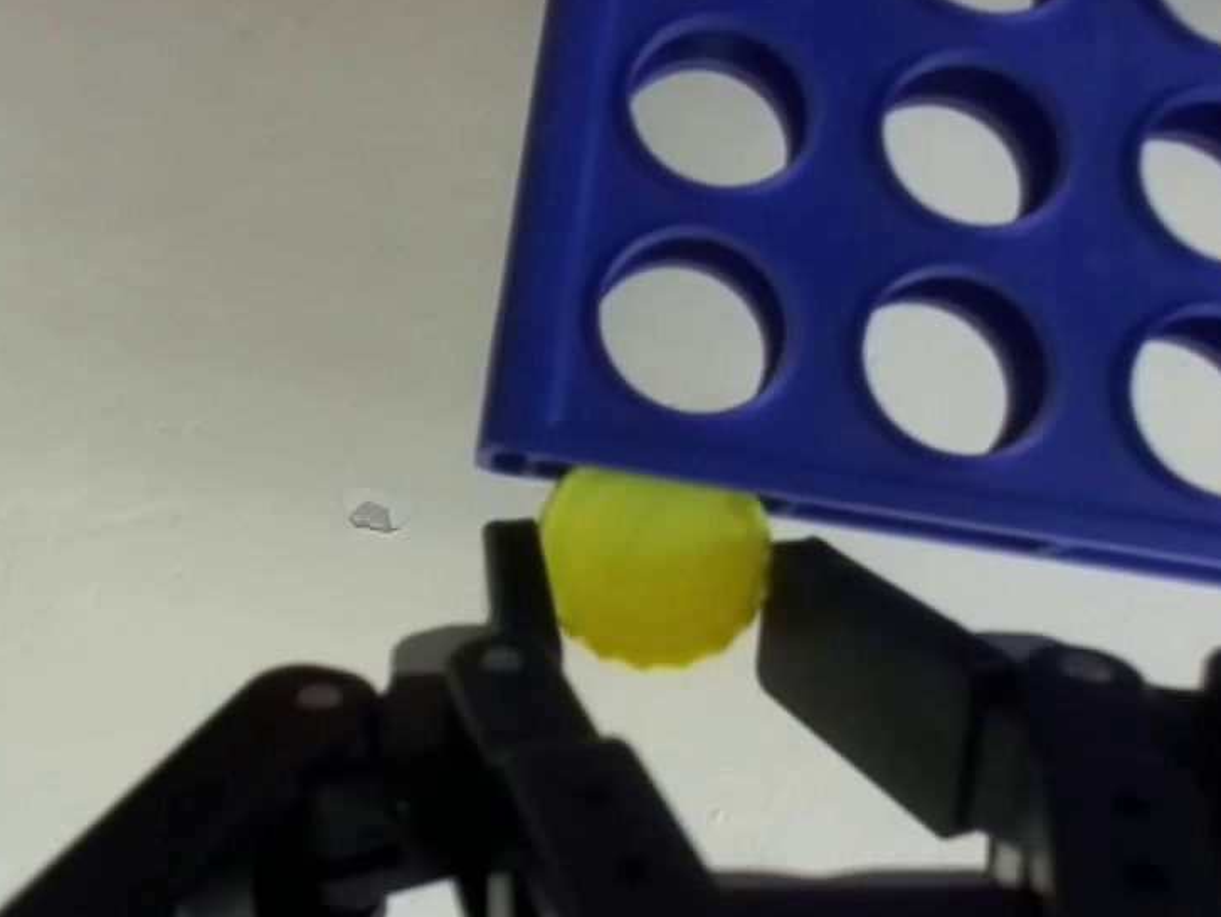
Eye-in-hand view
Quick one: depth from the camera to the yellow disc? I'd estimate 15.7 centimetres.
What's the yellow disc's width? Looks like 2.9 centimetres.
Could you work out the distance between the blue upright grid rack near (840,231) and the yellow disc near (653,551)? That's roughly 5.1 centimetres.
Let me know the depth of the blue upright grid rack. That's 16.7 centimetres.
